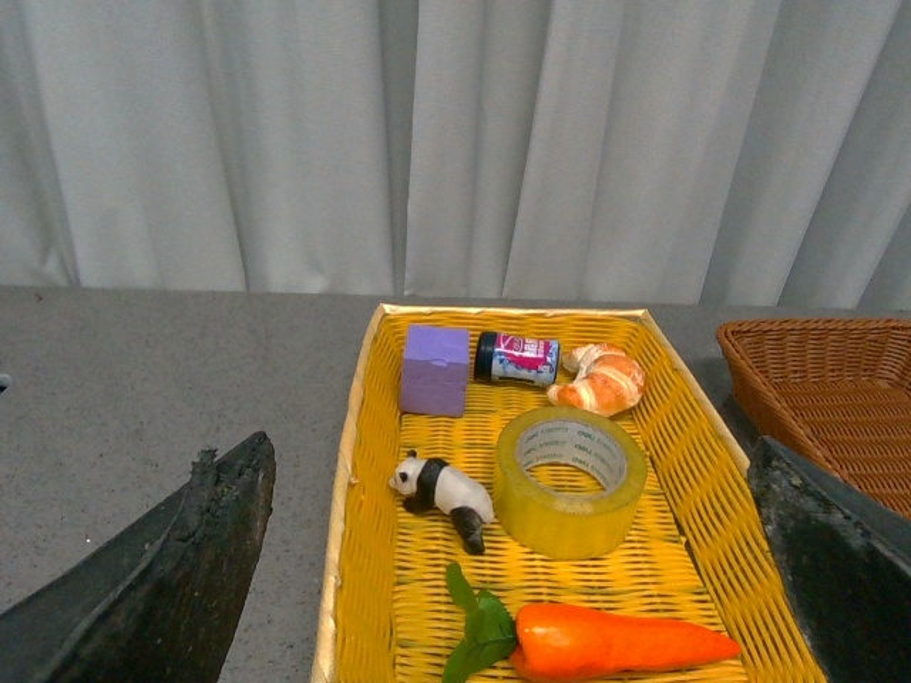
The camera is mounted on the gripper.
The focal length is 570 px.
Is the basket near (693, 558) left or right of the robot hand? right
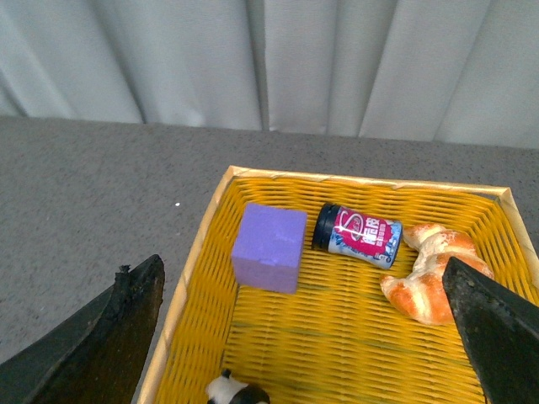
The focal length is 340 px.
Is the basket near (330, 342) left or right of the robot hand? right
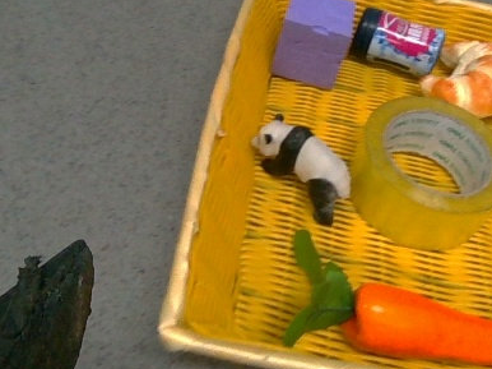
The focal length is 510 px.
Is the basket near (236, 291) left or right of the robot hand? left
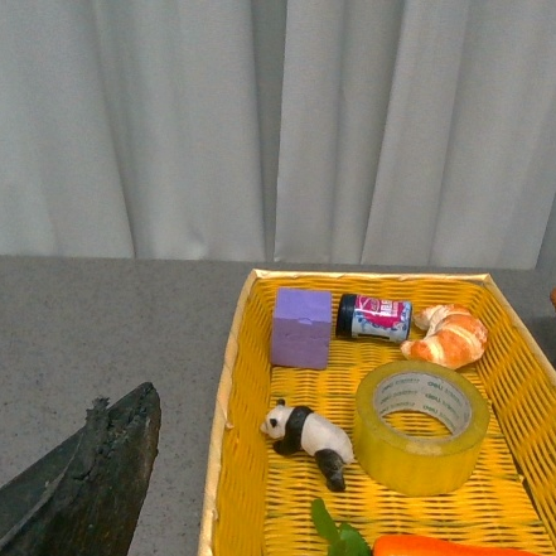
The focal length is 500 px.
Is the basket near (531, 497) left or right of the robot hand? right
